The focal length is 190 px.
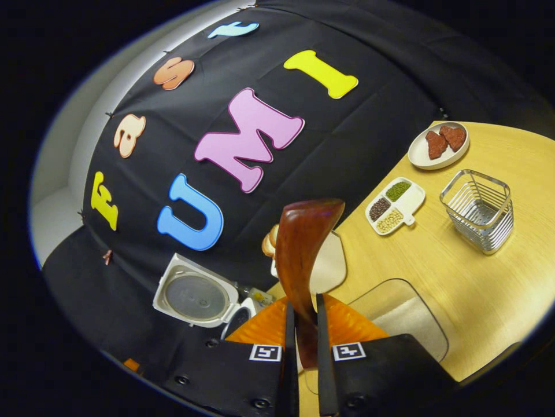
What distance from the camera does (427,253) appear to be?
0.244 meters

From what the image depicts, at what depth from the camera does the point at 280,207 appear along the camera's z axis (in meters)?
0.714

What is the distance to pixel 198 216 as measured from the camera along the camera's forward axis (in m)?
0.753

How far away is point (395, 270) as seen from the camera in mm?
292

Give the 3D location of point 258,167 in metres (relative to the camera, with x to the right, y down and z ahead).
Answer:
(-0.074, -0.169, 0.669)

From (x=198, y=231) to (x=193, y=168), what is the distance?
0.302 m

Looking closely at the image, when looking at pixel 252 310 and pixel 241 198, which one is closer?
pixel 252 310

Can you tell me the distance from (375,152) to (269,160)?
39.8cm

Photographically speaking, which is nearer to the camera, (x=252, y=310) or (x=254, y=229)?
(x=252, y=310)

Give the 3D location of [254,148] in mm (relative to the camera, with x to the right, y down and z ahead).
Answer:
(-87, -244, 642)

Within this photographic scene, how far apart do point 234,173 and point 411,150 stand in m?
0.610

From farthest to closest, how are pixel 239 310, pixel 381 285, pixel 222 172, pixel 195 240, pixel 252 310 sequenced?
pixel 195 240, pixel 222 172, pixel 239 310, pixel 252 310, pixel 381 285

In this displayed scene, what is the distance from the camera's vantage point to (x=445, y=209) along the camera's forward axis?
252 mm

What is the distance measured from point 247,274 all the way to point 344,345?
2.659ft

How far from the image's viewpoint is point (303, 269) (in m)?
0.095

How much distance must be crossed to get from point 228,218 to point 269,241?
0.345 metres

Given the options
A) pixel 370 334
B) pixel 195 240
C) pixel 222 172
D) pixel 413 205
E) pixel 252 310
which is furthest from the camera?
pixel 195 240

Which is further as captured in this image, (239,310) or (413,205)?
(239,310)

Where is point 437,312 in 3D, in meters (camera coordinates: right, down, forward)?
(0.224, 0.173, 0.149)

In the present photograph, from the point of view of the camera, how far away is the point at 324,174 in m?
0.651

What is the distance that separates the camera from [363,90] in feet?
1.684

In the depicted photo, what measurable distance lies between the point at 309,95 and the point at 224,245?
0.761 meters

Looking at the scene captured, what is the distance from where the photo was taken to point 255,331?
80 millimetres
